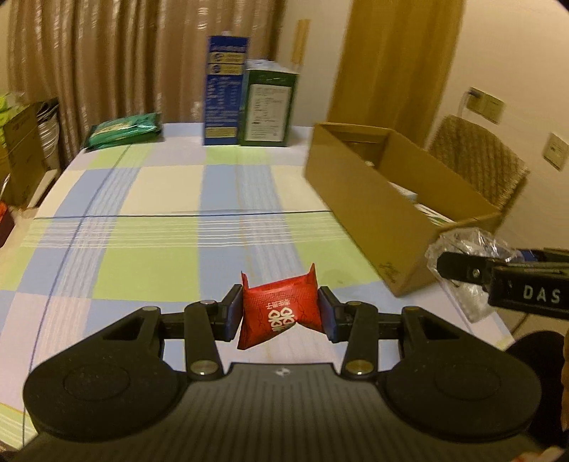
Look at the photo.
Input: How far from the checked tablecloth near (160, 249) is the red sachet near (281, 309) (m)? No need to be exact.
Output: They're about 0.27m apart.
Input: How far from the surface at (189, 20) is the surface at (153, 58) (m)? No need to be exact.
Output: They're about 0.28m apart.
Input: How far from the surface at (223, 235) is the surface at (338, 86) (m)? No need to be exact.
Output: They're about 0.63m apart.
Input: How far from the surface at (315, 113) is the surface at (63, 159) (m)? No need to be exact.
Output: They're about 1.51m apart.
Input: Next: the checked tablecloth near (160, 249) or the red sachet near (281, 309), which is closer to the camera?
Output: The red sachet is nearer the lens.
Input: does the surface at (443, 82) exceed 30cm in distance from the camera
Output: Yes.
